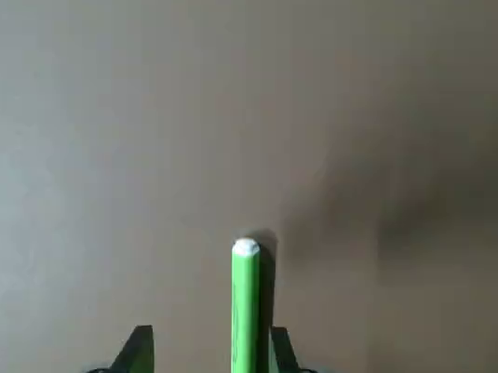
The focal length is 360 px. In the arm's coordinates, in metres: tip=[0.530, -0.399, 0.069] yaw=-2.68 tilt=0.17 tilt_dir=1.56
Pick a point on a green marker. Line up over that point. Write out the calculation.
Green marker: at (246, 325)
Going straight down, the gripper lands at: (226, 279)
Gap right in the image ≈ 0.013 m
Gap up in the image ≈ -0.024 m
Image right, in the arm's axes = (cos(yaw), sin(yaw)) = (cos(-2.68), sin(-2.68)) = (-0.895, -0.445)
Image up, in the arm's axes = (-sin(yaw), cos(yaw)) = (0.445, -0.895)
Move = gap right × image right + gap up × image up = 0.013 × (-0.895, -0.445) + (-0.024) × (0.445, -0.895) = (-0.022, 0.016) m
Target = tip + move = (0.530, -0.399) + (-0.022, 0.016) = (0.508, -0.383) m
Length of the move = √((-0.022)² + 0.016²) = 0.027 m
Already lined up (within 0.02 m)? 0.027 ≥ 0.02, so no
